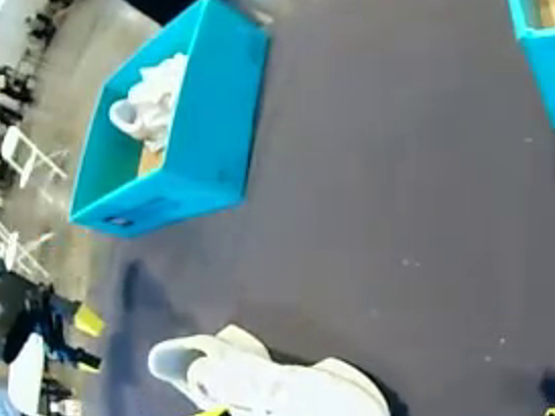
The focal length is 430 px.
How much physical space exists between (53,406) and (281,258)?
1.549 m

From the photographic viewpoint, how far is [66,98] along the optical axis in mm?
4952

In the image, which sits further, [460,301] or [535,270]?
[460,301]

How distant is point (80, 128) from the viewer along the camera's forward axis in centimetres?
409.8

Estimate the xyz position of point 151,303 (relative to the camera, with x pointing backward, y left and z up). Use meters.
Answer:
(-0.720, 0.227, -0.158)

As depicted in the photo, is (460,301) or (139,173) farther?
(139,173)

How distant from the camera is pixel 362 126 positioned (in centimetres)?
49.0

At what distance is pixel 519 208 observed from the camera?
336mm

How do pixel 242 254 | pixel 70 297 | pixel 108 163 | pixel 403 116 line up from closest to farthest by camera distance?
pixel 403 116, pixel 242 254, pixel 108 163, pixel 70 297

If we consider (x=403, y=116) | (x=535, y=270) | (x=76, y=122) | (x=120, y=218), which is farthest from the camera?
(x=76, y=122)

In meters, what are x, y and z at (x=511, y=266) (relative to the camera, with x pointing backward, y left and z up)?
(-0.327, -0.200, -0.049)

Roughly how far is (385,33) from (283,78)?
17.3 centimetres

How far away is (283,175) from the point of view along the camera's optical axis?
0.560 m

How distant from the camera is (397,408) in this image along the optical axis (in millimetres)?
364

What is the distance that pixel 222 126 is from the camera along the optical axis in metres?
0.591

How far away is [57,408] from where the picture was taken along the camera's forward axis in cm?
148.6

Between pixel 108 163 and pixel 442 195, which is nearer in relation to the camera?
pixel 442 195

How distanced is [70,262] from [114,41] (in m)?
2.365

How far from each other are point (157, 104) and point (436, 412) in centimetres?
61.7

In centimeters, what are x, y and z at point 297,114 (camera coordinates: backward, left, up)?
(-57.7, -2.4, 12.7)

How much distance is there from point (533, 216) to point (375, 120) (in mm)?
218

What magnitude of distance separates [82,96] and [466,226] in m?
4.914

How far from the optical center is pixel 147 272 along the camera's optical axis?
0.754 m
